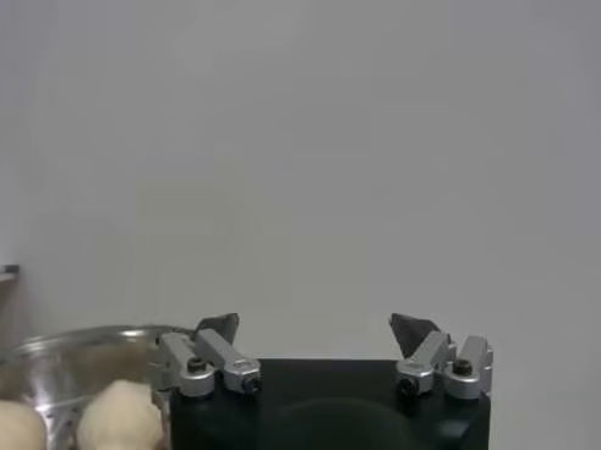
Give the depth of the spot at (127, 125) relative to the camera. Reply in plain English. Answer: Looks like 0.691 m.
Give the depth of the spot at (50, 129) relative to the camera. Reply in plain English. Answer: Looks like 0.783 m.
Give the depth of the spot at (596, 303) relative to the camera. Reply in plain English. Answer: Looks like 0.413 m.
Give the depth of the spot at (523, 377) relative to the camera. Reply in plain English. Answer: Looks like 0.450 m.
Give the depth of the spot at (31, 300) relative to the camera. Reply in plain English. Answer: Looks like 0.871 m.
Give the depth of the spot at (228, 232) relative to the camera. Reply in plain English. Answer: Looks like 0.615 m.
